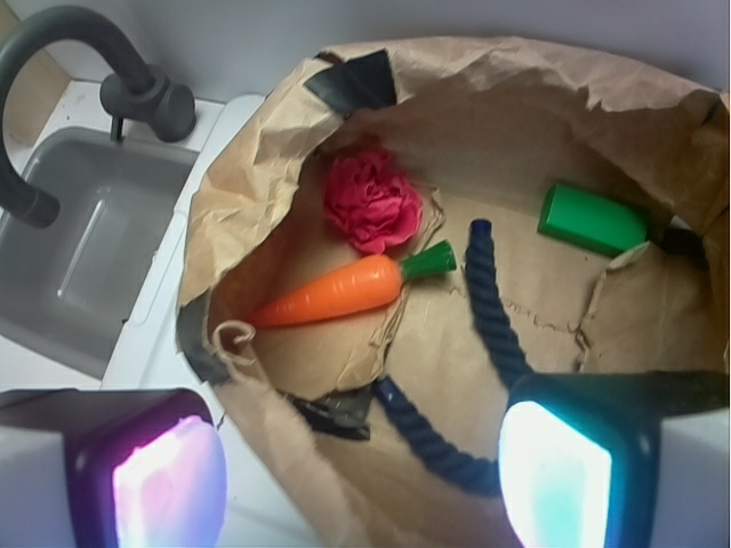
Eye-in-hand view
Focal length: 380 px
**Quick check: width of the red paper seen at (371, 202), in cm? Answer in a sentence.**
The breadth of the red paper seen at (371, 202) is about 5.3 cm.

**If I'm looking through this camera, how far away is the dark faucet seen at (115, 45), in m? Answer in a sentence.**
From the lens, the dark faucet seen at (115, 45) is about 0.225 m away.

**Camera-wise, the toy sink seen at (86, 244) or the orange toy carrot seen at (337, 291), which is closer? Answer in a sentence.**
Depth-wise, of the toy sink seen at (86, 244) and the orange toy carrot seen at (337, 291), the nearer is the orange toy carrot.

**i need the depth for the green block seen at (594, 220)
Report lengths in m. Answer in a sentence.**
The depth of the green block seen at (594, 220) is 0.218 m.

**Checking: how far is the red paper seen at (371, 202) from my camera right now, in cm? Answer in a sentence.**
In camera coordinates, the red paper seen at (371, 202) has a depth of 20.2 cm.

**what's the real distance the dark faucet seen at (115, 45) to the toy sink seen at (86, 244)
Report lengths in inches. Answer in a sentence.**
The distance from the dark faucet seen at (115, 45) to the toy sink seen at (86, 244) is 7.4 in.

